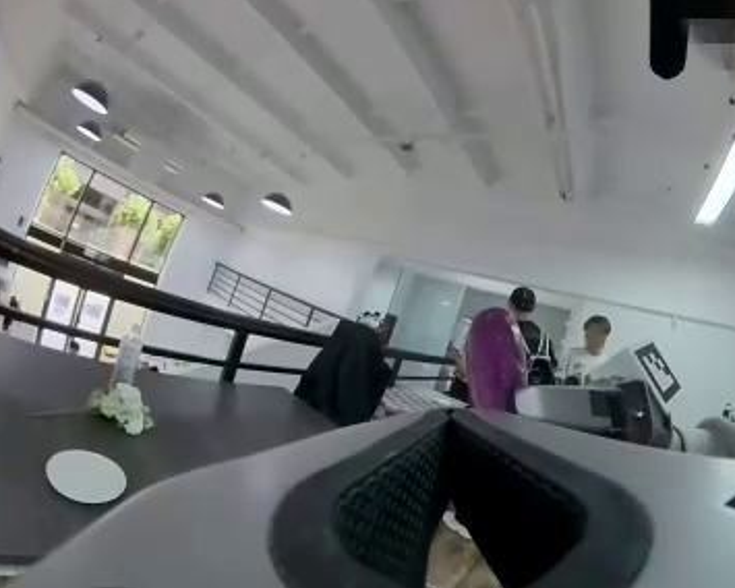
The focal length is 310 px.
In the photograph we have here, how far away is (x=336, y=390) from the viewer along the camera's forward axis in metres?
1.51

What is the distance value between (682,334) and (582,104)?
2.64 meters

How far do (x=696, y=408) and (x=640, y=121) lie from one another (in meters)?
2.98

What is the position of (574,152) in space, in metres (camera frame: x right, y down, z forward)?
(2.084, -1.465, 2.544)

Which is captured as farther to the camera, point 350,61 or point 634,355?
point 350,61

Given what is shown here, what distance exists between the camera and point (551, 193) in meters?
3.56

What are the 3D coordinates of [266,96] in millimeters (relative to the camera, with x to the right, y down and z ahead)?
(-1647, -2868, 4219)

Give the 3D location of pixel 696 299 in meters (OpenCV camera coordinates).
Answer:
(3.444, 0.170, 2.198)

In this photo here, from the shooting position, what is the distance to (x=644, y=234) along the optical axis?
268.4cm

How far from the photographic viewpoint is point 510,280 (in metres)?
3.77

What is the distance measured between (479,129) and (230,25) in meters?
3.33

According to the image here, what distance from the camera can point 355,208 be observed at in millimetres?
5940

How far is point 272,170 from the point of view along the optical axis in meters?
6.36

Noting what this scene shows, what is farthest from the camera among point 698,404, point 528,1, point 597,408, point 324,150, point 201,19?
point 324,150

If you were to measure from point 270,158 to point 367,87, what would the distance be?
3.00m

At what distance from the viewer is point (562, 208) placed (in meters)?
3.43

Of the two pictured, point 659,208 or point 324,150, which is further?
point 324,150

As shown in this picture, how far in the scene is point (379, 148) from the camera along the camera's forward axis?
181.54 inches

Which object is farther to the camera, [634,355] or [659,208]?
[659,208]

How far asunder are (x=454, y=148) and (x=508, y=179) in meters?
0.91

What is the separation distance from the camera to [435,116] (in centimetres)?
341.4

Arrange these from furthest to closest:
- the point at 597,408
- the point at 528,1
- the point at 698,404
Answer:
the point at 698,404 → the point at 528,1 → the point at 597,408

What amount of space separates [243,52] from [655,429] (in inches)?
198.50
